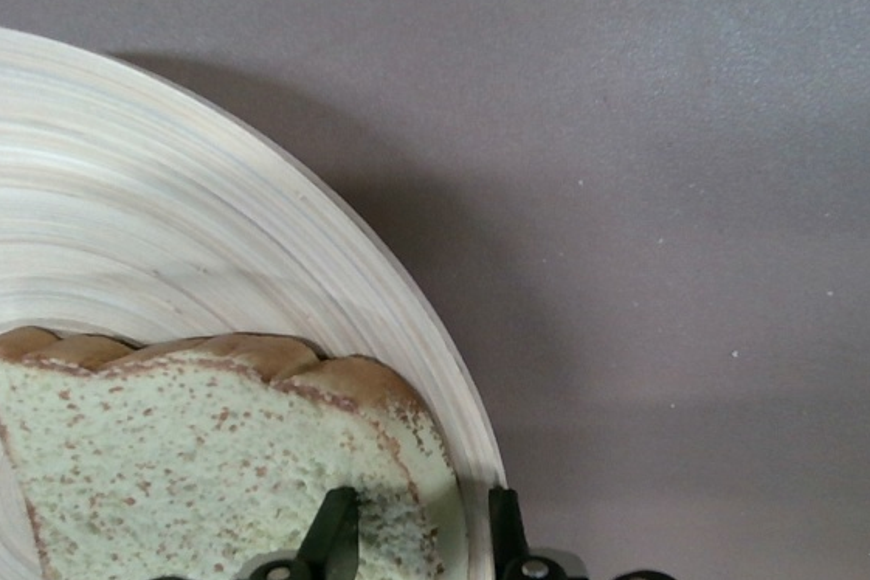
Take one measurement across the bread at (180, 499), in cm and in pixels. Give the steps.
Actual size ≈ 12.7 cm
Opposite edges: (24, 495), (461, 508)
Size in the image = √((461 - 24)² + (508 - 495)²) = 437 px
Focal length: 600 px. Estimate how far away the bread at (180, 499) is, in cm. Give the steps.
Distance = focal length · actual size / size in the image = 600 · 12.7 / 437 = 17.4 cm
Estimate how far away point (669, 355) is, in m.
0.18
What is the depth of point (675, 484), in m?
0.19
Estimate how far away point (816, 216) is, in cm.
16.6
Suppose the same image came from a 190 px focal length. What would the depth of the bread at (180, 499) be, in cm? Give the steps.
Distance = focal length · actual size / size in the image = 190 · 12.7 / 437 = 5.5 cm
